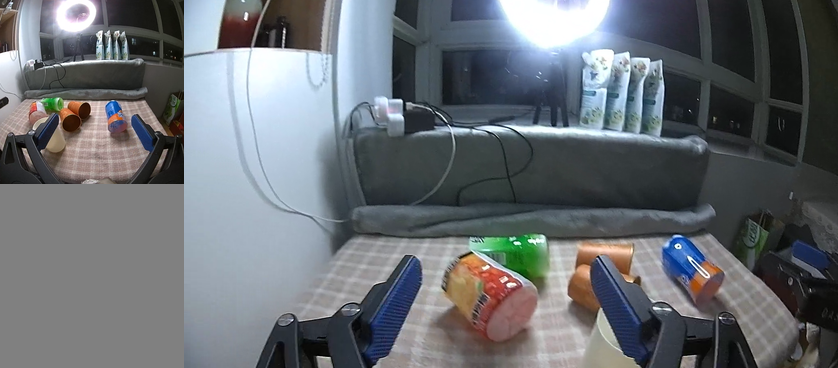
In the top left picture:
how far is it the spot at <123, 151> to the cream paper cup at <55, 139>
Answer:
187 mm
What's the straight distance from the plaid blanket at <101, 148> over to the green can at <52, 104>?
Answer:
278 mm
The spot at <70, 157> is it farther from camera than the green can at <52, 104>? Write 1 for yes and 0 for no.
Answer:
0
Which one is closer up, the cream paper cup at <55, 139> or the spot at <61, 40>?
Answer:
the cream paper cup at <55, 139>
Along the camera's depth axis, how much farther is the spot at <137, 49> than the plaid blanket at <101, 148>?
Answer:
800 mm
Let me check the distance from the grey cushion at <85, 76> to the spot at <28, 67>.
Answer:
414 mm
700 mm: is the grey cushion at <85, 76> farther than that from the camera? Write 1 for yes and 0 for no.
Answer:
0
